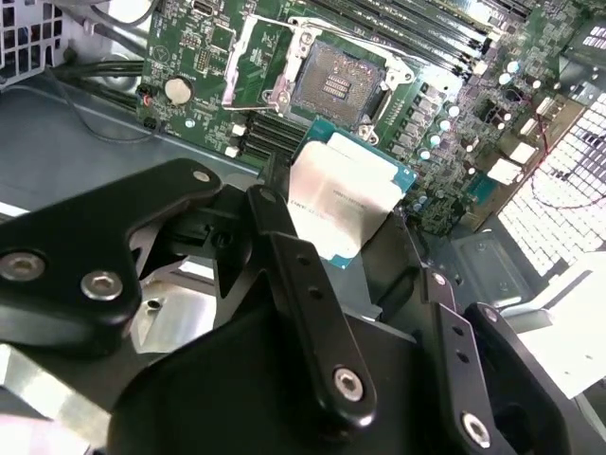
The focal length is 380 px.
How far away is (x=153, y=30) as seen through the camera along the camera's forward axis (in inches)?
10.70

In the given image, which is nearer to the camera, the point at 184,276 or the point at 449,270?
the point at 184,276

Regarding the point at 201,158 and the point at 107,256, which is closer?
the point at 107,256

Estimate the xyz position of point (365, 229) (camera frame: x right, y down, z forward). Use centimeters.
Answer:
(2.6, 0.2, 15.4)

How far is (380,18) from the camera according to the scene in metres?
0.26

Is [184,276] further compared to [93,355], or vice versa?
[184,276]

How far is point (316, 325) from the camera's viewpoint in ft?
0.23

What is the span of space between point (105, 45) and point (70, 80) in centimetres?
4.1

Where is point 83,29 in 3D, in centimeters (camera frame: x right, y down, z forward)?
(-16.7, -15.0, 28.4)

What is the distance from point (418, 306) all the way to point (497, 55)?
24.8cm

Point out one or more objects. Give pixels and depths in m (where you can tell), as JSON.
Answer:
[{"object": "coin battery", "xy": [178, 89], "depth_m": 0.290}, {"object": "cpu cover", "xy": [255, 59], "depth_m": 0.281}, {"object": "thin wire lever", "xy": [350, 33]}]

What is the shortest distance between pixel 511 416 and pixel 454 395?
3.3cm

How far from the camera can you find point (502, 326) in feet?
0.36

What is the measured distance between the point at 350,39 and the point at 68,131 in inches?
8.44

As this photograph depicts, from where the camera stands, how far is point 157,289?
0.42m

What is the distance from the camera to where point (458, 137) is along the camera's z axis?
1.024ft

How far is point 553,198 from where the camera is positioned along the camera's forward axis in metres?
0.26

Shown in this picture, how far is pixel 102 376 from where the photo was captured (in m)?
0.06
